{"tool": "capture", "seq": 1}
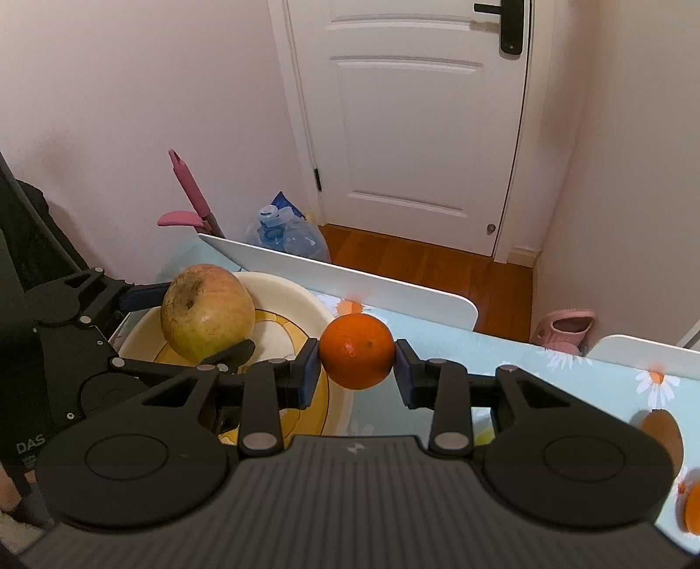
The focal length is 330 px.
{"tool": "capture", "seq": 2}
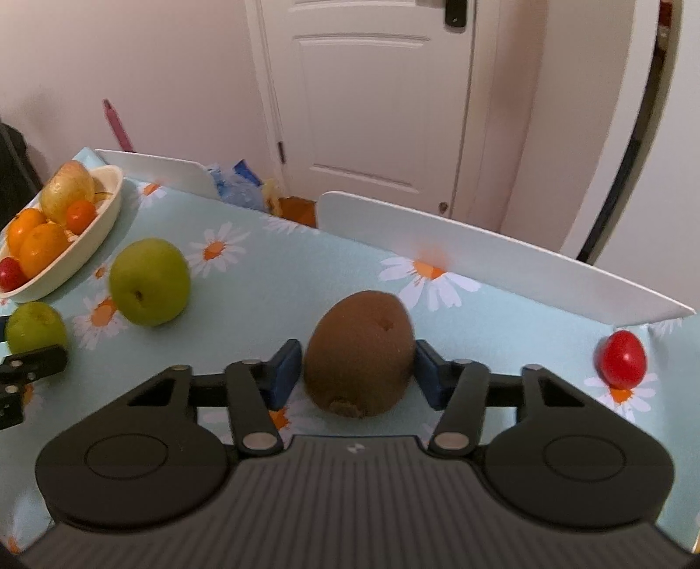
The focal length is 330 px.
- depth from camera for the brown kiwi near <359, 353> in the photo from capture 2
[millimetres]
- ~125 mm
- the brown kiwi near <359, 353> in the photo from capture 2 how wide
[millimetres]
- ~44 mm
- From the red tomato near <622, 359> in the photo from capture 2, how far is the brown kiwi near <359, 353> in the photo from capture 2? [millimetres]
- ~144 mm
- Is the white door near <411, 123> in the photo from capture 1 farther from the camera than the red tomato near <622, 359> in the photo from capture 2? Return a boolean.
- True
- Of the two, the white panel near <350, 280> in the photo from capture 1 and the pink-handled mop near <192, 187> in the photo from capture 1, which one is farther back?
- The pink-handled mop
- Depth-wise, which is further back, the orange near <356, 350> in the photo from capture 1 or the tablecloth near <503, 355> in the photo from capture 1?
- The tablecloth
